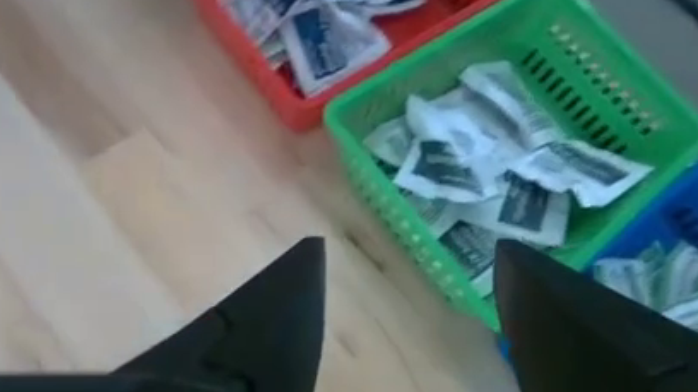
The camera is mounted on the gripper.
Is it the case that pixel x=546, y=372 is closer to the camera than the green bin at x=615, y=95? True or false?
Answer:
true
